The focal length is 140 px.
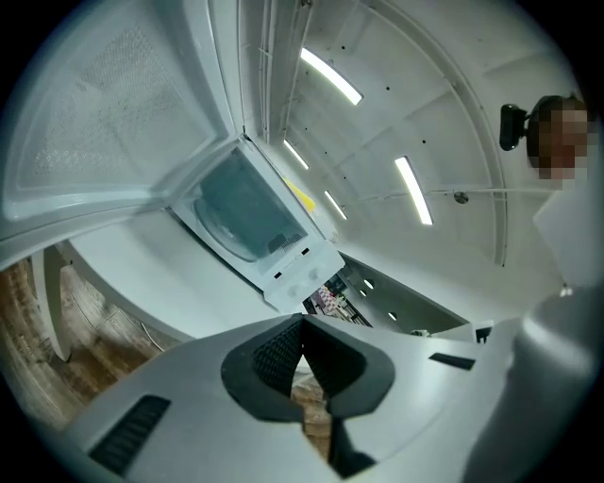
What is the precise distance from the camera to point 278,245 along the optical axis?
0.470 metres

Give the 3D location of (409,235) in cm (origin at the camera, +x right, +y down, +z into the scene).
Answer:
(283.2, -19.2, 326.6)

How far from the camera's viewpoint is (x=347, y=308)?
9.206 ft

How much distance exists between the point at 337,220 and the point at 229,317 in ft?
17.918

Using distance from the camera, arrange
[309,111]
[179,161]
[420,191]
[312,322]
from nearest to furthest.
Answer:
[312,322] → [179,161] → [420,191] → [309,111]

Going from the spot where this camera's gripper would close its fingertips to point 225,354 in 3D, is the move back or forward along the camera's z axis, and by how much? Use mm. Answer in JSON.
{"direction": "back", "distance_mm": 58}

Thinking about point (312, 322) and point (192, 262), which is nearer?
point (312, 322)

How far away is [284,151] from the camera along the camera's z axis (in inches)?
186.57

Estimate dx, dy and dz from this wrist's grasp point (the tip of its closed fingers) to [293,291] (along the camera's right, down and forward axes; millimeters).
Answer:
(-31, 84, 279)

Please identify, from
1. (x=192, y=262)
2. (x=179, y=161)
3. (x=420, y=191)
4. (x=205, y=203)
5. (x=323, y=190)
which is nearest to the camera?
(x=179, y=161)

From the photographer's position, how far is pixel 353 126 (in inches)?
100.68

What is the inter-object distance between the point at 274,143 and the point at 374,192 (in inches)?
154.19

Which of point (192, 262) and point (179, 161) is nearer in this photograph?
point (179, 161)

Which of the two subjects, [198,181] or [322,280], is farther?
[322,280]

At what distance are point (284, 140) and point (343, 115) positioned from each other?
2707mm

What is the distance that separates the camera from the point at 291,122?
3.829 metres

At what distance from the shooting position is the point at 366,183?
3499mm

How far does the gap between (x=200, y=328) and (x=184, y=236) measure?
0.222 metres

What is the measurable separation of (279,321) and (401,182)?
361.5cm

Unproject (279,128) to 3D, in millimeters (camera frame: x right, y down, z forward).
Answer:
(-772, -3918, 4100)

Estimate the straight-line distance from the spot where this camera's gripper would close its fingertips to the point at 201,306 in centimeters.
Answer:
19.3

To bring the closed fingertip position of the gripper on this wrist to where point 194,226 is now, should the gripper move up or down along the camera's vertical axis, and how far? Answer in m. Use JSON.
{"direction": "up", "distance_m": 0.090}

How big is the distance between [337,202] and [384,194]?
203.1 cm

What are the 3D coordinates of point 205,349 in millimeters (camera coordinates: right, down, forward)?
(-48, 54, 53)

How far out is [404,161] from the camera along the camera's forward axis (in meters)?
1.688

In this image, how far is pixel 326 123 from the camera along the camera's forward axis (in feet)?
9.878

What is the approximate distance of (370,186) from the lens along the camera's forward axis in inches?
136.11
